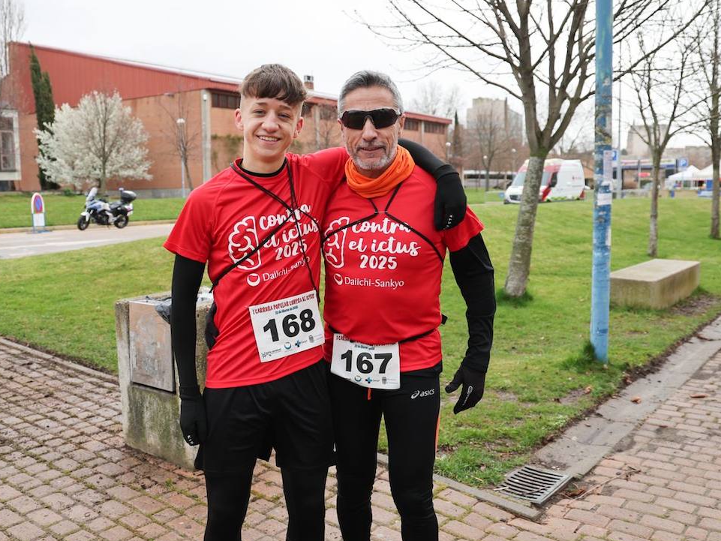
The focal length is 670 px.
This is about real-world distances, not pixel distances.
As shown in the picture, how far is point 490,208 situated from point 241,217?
20.3 m

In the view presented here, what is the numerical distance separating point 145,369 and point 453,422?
2.29 m

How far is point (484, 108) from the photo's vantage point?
78.5 meters

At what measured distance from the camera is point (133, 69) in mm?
44587

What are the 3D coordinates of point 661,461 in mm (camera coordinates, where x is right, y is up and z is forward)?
(1991, -1271, 4695)

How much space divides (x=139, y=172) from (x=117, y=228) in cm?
1994

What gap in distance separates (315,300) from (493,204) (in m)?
24.2

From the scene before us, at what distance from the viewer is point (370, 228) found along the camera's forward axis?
8.00 feet

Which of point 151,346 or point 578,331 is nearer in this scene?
point 151,346

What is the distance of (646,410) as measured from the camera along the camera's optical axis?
580 cm

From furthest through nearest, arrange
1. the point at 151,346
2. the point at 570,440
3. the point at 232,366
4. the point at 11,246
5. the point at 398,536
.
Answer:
the point at 11,246
the point at 570,440
the point at 151,346
the point at 398,536
the point at 232,366

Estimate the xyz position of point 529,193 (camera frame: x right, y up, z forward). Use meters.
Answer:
(2.28, 1.05, 9.36)

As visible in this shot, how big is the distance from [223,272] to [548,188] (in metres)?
35.9

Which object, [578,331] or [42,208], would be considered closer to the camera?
[578,331]

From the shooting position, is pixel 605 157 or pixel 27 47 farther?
pixel 27 47

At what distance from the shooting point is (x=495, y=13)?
8600 mm

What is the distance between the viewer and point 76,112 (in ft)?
128

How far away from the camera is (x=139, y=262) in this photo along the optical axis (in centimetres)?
1162

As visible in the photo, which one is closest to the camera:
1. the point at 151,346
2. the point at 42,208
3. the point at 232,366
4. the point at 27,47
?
the point at 232,366

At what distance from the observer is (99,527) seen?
11.3 ft

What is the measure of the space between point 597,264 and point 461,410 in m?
4.37

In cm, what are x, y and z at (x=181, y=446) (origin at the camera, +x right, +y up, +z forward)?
(-113, -112, 420)

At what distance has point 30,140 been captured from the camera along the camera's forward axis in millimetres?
46863
